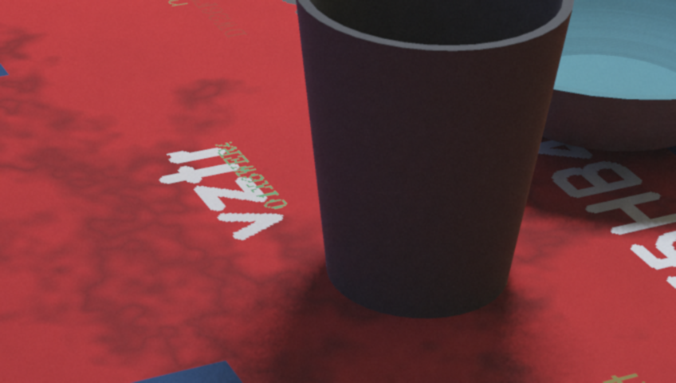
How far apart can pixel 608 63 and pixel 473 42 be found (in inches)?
5.30

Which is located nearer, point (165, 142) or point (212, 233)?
point (212, 233)

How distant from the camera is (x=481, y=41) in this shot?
2.000ft

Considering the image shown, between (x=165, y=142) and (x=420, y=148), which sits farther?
(x=165, y=142)

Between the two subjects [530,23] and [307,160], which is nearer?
[530,23]

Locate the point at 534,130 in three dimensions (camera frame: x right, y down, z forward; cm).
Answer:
(5.4, -1.7, 57.3)

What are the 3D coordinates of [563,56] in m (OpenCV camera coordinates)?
(0.079, -0.047, 0.738)

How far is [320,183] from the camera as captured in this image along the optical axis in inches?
23.25

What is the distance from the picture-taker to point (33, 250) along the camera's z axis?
0.618 metres

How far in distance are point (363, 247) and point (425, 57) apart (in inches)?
2.68

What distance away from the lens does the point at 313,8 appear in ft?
1.837

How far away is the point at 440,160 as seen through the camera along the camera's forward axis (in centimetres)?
56.0

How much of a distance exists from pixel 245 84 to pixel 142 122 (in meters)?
0.044

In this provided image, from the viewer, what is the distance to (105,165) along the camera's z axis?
0.665 metres

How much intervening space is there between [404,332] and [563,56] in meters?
0.185

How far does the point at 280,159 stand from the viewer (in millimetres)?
673

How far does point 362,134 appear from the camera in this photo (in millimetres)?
562

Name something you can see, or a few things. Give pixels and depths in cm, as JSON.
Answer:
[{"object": "cup", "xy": [426, 142], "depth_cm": 55.7}]
